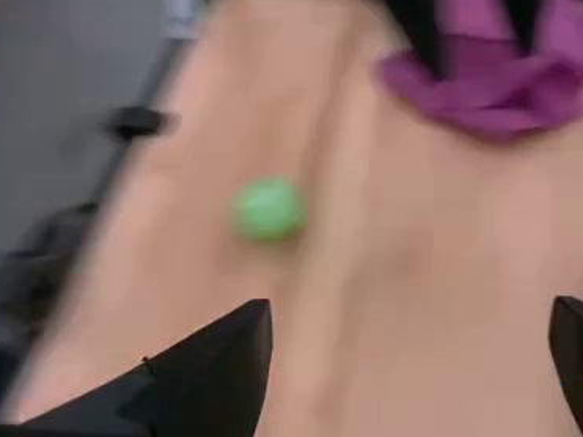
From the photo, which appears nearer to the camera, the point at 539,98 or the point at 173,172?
the point at 539,98

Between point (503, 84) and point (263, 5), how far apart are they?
0.29 metres

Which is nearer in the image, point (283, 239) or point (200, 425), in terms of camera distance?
point (200, 425)

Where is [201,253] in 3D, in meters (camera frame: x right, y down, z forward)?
(-0.072, 0.029, 0.430)

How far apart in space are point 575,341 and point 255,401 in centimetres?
6.0

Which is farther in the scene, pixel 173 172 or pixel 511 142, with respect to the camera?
pixel 173 172

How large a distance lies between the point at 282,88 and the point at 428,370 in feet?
1.00

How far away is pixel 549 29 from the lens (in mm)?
407

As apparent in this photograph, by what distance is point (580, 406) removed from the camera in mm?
86

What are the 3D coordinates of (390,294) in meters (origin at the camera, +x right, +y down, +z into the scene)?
(0.077, 0.059, 0.383)

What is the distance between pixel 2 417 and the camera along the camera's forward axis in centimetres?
38.7

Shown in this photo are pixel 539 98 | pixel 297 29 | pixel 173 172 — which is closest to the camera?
pixel 539 98

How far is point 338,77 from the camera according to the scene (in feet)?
1.67

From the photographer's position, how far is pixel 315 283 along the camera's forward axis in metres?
0.40

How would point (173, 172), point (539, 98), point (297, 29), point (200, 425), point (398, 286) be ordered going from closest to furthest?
point (200, 425), point (398, 286), point (539, 98), point (173, 172), point (297, 29)

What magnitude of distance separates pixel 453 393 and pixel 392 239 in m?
0.13

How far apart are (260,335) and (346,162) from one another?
0.37m

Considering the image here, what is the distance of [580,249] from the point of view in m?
0.37

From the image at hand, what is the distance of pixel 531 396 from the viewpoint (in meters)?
0.33

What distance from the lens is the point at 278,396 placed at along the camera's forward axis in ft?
1.18

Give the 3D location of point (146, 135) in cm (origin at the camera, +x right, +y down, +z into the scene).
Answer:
(-13.5, -7.8, 50.9)

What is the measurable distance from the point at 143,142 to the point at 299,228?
0.602 ft

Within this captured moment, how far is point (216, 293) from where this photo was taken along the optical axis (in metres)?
0.41
